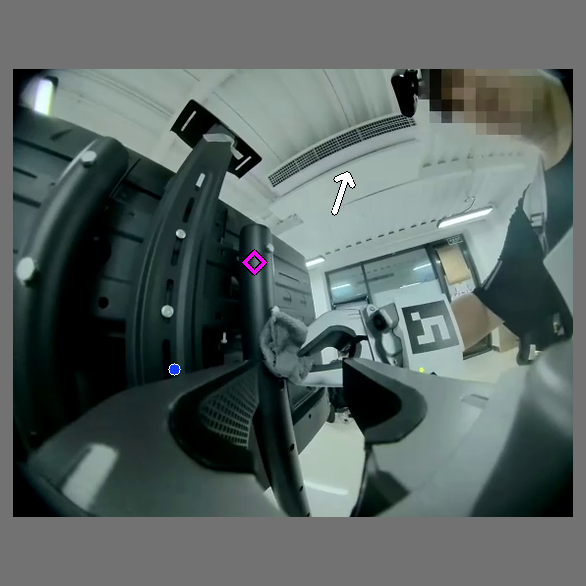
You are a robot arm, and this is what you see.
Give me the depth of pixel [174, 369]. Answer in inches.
4.5
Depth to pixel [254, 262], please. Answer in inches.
7.7
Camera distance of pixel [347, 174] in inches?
44.2
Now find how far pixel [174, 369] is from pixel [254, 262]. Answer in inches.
6.1
